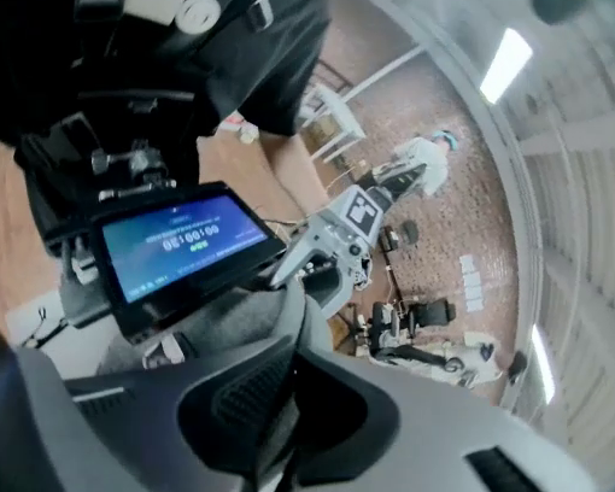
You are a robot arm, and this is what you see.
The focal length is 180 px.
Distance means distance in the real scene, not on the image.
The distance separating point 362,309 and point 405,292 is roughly 1.50 m.
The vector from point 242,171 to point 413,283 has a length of 3.48 m.
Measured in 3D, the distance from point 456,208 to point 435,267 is 1.09 m.
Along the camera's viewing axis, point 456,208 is 2.47 m out.
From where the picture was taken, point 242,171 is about 1.73 m away.
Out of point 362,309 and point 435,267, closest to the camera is point 362,309.
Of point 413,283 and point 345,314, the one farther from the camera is point 413,283.
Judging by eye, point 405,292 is 3.45 m from the camera.
